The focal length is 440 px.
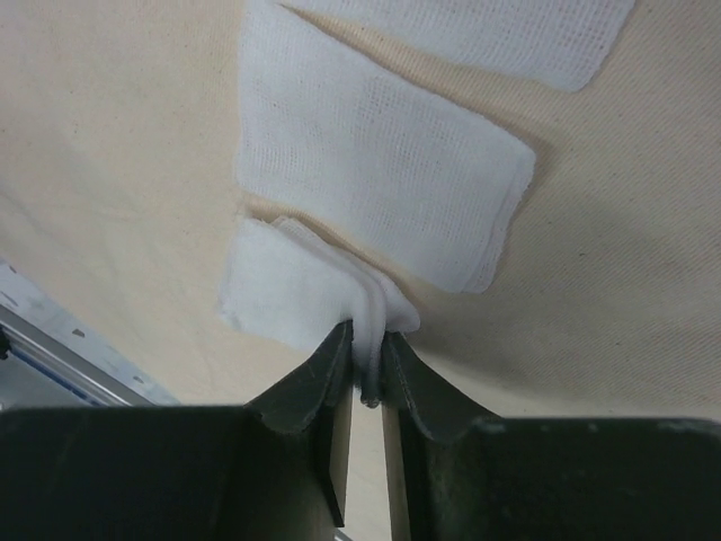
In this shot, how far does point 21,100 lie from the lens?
0.473ft

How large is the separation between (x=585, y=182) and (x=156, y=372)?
272 mm

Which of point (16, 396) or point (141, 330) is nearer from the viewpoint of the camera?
point (141, 330)

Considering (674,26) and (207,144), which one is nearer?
(674,26)

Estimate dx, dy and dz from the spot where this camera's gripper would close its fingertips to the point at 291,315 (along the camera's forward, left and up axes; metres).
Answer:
(0.005, 0.026, 0.005)

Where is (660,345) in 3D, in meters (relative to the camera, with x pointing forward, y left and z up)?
(0.104, -0.069, -0.016)

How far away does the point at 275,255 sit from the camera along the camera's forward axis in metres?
0.138

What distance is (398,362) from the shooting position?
0.343 ft

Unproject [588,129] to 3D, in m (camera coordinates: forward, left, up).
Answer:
(0.080, -0.040, 0.027)

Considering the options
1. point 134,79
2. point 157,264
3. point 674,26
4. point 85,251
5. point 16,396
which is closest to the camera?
point 674,26

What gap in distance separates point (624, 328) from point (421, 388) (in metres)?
0.054

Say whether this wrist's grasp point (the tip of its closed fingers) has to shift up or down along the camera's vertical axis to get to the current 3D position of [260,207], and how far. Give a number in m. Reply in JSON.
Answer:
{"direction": "up", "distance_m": 0.038}

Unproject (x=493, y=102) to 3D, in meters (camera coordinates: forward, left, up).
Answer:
(0.083, -0.024, 0.033)

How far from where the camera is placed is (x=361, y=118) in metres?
0.095

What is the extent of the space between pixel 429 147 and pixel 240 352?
14.5 centimetres

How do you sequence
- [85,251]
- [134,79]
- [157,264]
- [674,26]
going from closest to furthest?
[674,26], [134,79], [157,264], [85,251]

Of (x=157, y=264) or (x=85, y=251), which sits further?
(x=85, y=251)

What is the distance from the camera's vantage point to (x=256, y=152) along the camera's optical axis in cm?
11.3

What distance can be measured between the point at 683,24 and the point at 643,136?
0.018m

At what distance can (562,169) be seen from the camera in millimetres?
86

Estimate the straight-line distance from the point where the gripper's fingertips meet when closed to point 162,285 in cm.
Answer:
9.9

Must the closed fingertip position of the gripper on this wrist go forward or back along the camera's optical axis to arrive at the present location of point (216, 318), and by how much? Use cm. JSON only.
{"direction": "forward", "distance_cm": 4.1}

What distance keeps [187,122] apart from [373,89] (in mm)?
58

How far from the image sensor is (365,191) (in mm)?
109

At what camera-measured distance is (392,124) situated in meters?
0.093

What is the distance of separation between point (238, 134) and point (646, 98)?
9.1 cm

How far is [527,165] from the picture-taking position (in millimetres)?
84
